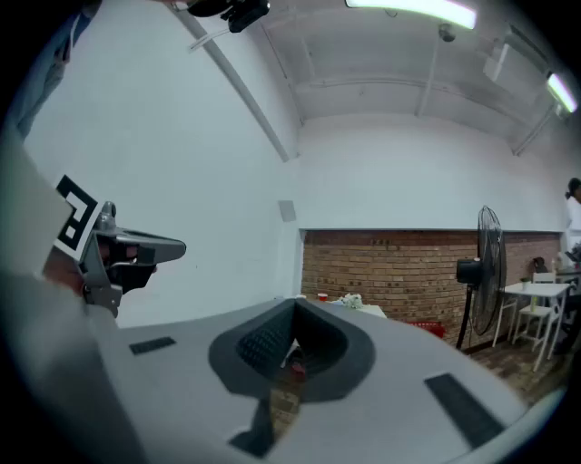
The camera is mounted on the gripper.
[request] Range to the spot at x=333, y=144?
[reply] 58.3 inches
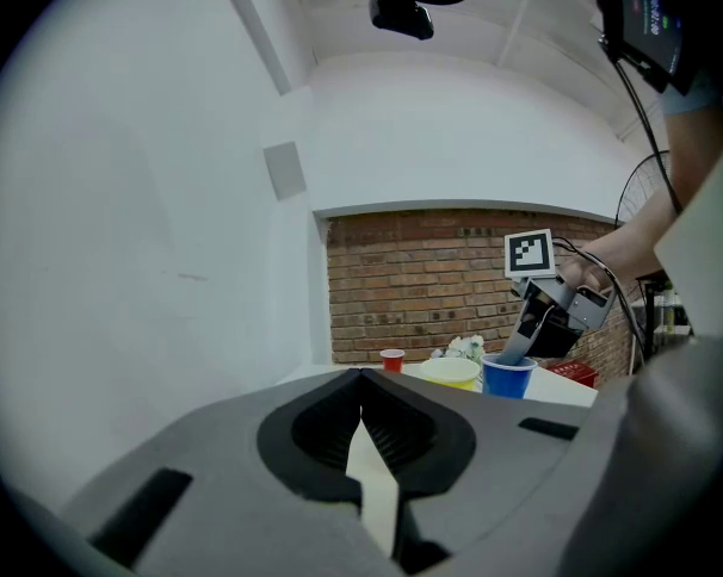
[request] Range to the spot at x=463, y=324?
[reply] 31.5 inches
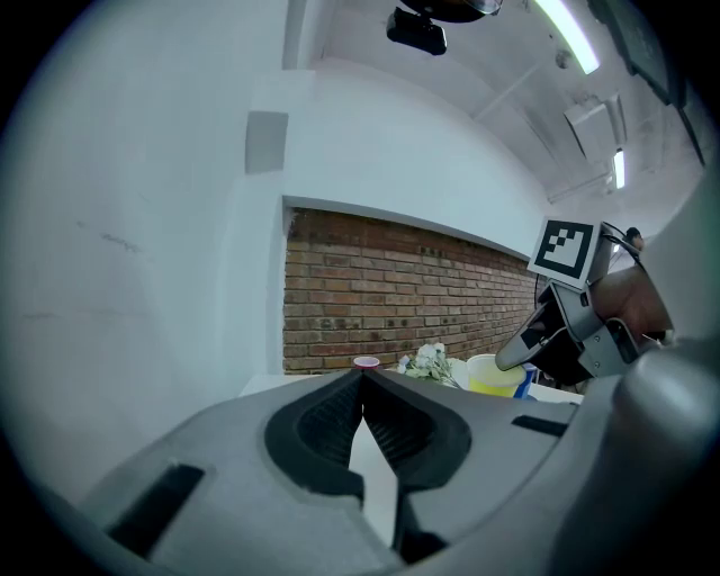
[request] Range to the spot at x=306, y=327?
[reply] 28.0 inches
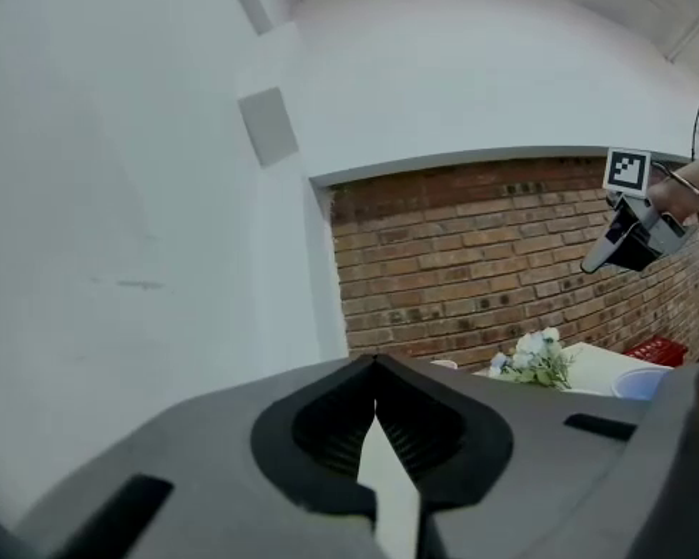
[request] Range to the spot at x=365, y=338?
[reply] 30.3 inches
